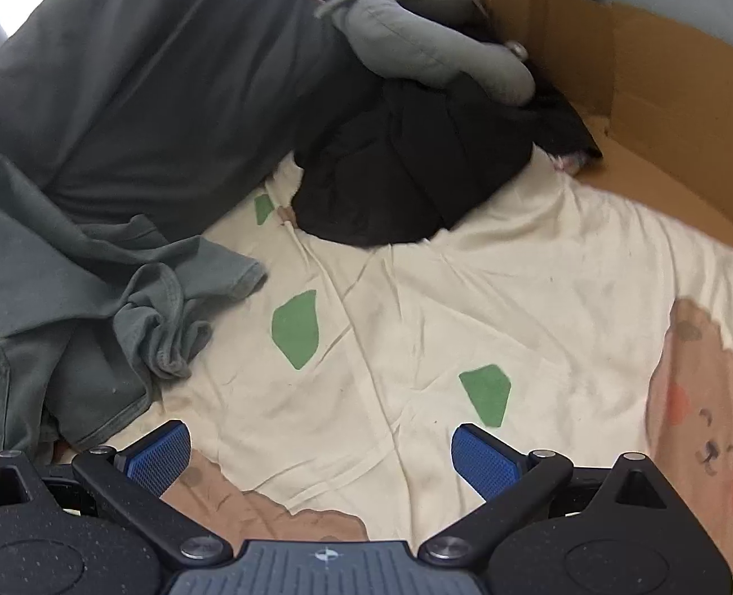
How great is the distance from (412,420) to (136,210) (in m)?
0.41

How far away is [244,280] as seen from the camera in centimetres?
42.3

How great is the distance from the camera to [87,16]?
32.8 cm

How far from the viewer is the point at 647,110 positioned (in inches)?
15.92

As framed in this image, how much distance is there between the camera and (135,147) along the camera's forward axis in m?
0.43

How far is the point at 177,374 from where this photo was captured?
36.8cm

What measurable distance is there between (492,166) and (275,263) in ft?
0.80

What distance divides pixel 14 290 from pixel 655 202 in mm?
742

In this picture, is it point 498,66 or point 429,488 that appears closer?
point 429,488

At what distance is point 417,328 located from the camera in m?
0.35

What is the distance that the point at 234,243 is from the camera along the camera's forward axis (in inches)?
18.89

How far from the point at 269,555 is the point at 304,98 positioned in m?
0.54

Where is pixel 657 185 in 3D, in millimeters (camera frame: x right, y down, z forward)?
(369, -146, 418)

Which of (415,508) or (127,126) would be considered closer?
(415,508)

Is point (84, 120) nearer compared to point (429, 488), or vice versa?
point (429, 488)

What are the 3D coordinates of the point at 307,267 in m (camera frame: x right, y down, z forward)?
(-0.059, -0.030, 0.415)

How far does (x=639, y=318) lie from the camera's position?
30.5 centimetres

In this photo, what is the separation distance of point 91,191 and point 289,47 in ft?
1.01

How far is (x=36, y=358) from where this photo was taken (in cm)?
33.1

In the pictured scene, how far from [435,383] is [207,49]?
18.02 inches

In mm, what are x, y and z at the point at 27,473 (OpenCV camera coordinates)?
(-69, 36, 59)
